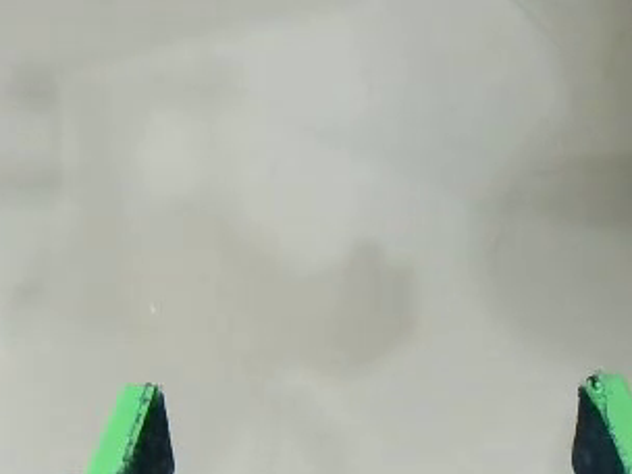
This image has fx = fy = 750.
Point x=279, y=171 lies at roughly 284 millimetres from the camera.
Along the camera's viewing axis, point x=483, y=48 is 283 millimetres out.
Point x=117, y=279 lies at roughly 285 millimetres from the camera.
The vector from point x=279, y=171 to point x=69, y=408 has a length of 130 millimetres.
The distance of point x=483, y=48 from point x=335, y=302 is about 115 millimetres.
The distance between the lens and point x=335, y=302 is 296 millimetres.
As the crow flies, point x=262, y=181 to point x=608, y=314 is 160 millimetres.
